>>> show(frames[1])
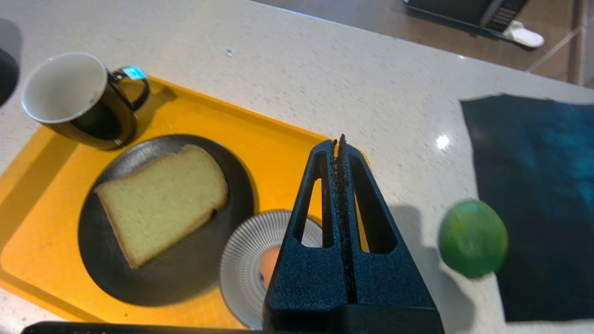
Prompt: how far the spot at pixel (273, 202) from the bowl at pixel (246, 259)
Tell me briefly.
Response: About 84 mm apart.

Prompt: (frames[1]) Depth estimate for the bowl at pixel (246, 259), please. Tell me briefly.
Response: I'd say 333 mm.

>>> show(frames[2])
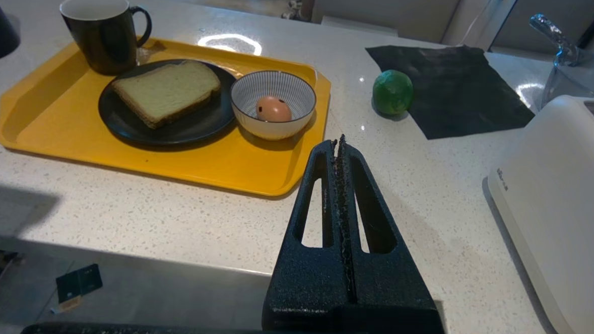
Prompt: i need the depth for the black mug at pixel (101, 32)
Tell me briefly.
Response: Around 470 mm.

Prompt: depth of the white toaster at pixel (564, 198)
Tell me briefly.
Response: 310 mm from the camera.

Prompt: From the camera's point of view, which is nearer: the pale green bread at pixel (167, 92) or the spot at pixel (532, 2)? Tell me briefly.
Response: The pale green bread at pixel (167, 92) is closest.

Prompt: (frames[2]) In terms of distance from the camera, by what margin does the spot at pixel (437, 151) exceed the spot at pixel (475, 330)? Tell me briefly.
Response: Something like 170 mm.

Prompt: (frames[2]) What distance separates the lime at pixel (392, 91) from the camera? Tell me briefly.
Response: It's roughly 496 mm from the lens.

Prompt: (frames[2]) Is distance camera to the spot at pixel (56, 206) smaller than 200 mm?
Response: no

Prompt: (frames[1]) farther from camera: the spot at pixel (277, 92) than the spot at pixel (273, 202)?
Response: yes

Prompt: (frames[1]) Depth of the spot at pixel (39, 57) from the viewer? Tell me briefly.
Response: Roughly 493 mm.

